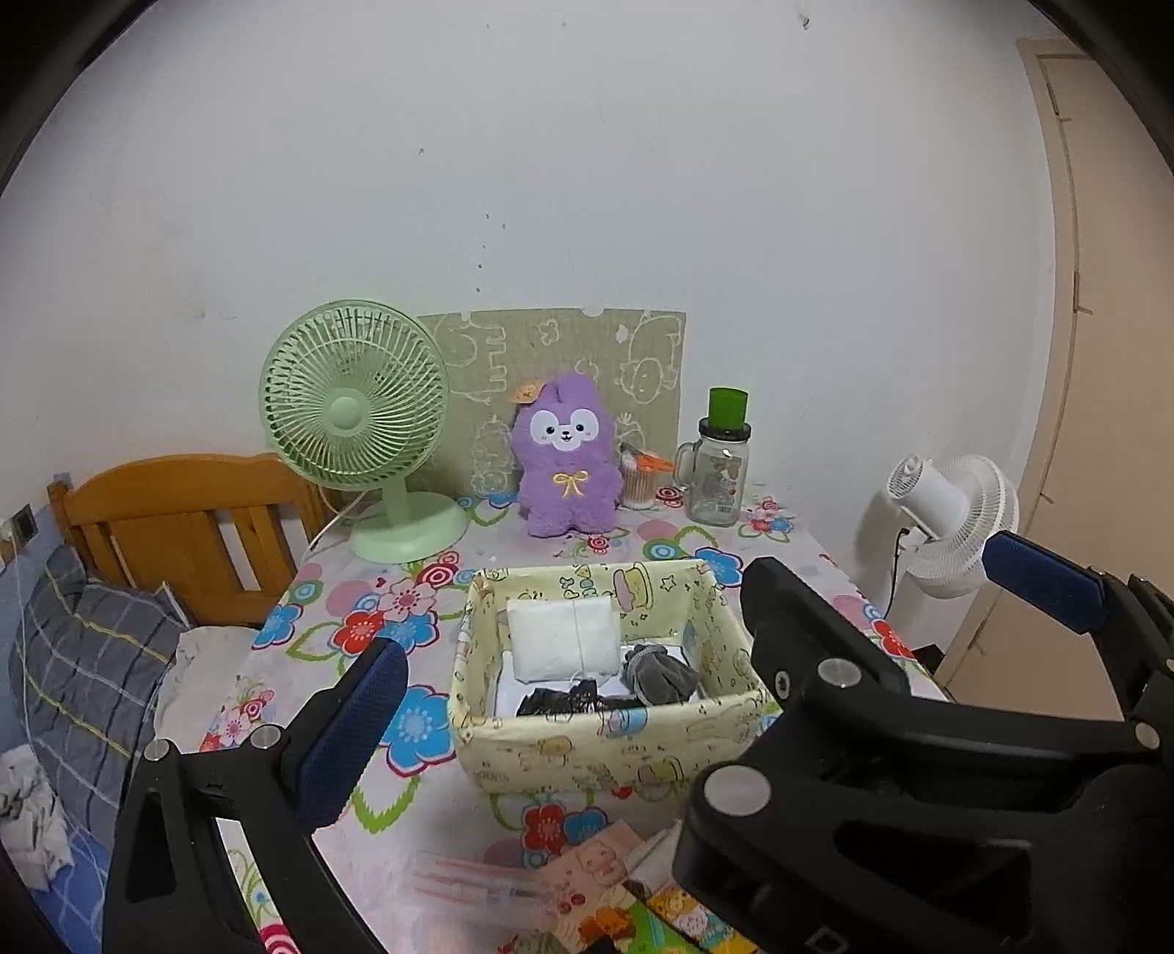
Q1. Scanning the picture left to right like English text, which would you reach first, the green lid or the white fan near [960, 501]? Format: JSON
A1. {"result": "the green lid"}

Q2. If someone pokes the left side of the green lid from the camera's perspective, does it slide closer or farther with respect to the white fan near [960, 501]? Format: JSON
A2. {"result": "closer"}

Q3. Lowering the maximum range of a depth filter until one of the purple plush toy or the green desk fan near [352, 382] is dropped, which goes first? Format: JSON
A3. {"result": "the purple plush toy"}

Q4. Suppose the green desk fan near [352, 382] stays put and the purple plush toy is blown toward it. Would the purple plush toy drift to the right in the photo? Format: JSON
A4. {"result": "no"}

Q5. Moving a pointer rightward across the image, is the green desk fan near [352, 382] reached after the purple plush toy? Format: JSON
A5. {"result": "no"}

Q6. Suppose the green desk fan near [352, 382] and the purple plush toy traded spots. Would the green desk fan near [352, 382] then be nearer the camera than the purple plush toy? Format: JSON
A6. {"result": "no"}

